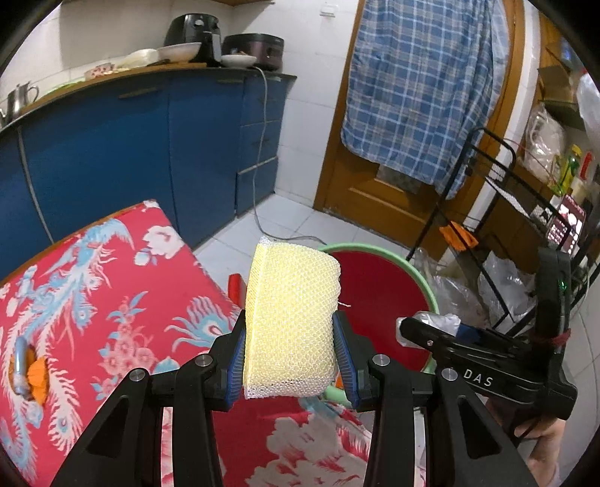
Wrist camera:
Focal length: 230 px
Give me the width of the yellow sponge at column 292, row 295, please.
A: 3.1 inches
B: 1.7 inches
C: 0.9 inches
B
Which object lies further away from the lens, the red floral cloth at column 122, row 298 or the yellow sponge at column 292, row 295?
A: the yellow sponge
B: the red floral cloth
B
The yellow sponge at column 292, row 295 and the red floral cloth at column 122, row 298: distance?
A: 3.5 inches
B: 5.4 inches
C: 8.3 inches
C
